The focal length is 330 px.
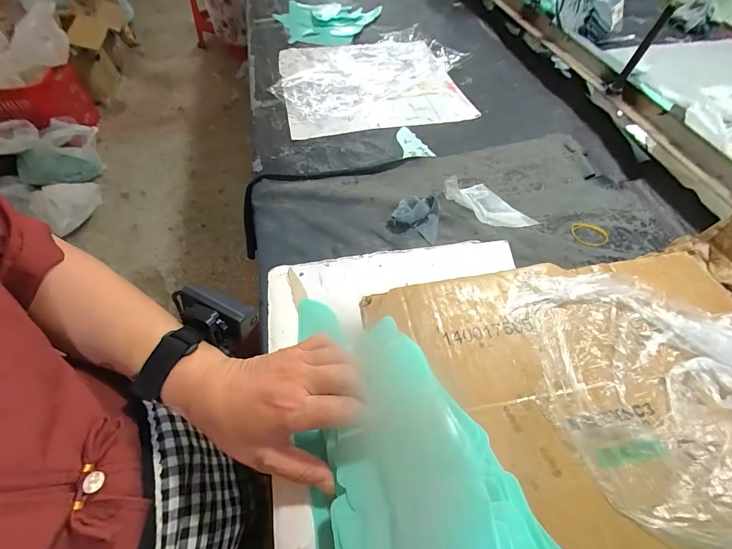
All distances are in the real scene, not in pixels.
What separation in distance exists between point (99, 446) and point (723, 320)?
56.6cm

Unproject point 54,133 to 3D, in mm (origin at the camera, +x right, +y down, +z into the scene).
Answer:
(-1319, -596, 1391)

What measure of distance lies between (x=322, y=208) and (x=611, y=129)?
18.71 inches

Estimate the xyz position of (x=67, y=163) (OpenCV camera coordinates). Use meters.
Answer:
(-1.212, -0.451, 1.334)

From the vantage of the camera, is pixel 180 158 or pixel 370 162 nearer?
pixel 370 162

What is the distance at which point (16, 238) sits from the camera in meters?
0.244

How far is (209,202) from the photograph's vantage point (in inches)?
55.85

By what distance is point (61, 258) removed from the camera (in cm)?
27.4

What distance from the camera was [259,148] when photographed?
52.9 cm

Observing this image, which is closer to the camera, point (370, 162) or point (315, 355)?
point (315, 355)

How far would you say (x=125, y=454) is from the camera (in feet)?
0.767

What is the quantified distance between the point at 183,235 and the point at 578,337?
139.5 centimetres

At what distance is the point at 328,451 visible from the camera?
10.95 inches

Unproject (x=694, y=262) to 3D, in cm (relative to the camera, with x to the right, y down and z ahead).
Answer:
(39.3, -1.4, 39.3)

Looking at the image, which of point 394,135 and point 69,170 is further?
point 69,170

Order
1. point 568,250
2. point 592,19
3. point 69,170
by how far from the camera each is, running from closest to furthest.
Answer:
point 568,250, point 592,19, point 69,170

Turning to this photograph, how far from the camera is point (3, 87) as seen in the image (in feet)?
4.435

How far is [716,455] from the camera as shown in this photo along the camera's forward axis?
0.277 meters

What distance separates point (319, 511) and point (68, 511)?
164 mm

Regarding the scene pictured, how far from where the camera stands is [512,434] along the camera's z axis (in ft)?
0.970

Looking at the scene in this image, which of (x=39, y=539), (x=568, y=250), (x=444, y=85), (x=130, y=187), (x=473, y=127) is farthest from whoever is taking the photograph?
(x=130, y=187)

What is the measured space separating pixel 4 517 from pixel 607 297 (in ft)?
1.588

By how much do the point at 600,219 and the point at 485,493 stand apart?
381 mm
